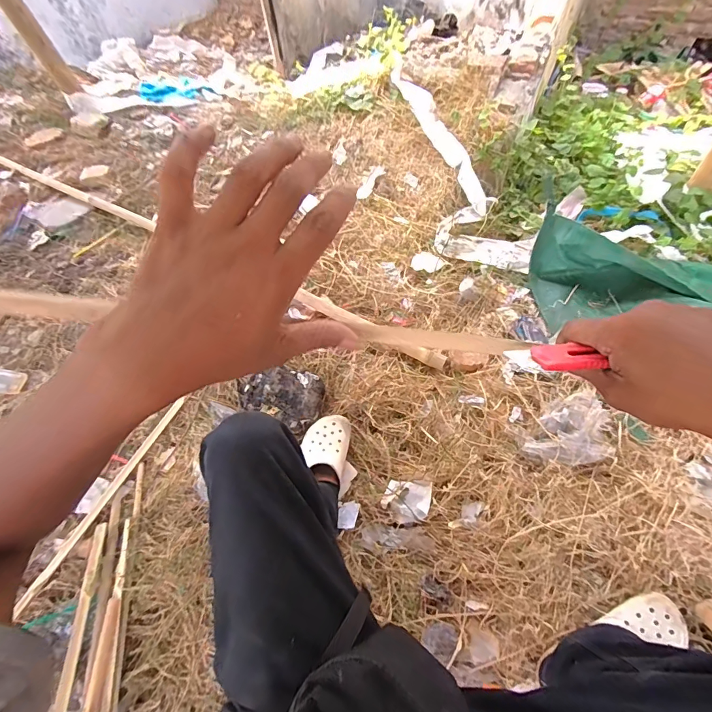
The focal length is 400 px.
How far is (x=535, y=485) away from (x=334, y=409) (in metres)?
0.48

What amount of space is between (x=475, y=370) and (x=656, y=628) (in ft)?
1.86

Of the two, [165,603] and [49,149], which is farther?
[49,149]

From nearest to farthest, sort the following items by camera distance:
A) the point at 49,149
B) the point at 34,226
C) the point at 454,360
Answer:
the point at 454,360, the point at 34,226, the point at 49,149

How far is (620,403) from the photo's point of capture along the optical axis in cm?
26.3

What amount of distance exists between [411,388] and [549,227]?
0.63 meters

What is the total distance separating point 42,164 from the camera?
1.84 m

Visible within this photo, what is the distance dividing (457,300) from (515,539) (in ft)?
2.06

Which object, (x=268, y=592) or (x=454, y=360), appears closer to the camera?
(x=268, y=592)

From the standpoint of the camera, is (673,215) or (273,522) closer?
(273,522)

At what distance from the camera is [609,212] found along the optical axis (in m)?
1.25

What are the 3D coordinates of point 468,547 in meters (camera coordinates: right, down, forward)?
(0.224, 0.377, 0.780)

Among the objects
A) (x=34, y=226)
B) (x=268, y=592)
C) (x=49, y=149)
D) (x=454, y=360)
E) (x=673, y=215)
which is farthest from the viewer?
(x=49, y=149)

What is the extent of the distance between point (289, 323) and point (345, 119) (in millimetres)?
1776

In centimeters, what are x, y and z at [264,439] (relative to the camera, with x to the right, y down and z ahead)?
(-10.9, 10.0, 48.4)

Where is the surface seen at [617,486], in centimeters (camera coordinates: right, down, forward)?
(53.6, 26.7, 79.8)

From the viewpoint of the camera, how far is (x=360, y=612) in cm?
50.1

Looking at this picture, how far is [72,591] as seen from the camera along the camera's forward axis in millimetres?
834

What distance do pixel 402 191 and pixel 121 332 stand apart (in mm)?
1371

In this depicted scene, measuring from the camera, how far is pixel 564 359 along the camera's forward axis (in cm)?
27.3

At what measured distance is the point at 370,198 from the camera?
141.9 centimetres

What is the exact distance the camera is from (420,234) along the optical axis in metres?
1.30

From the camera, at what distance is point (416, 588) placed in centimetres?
75.3
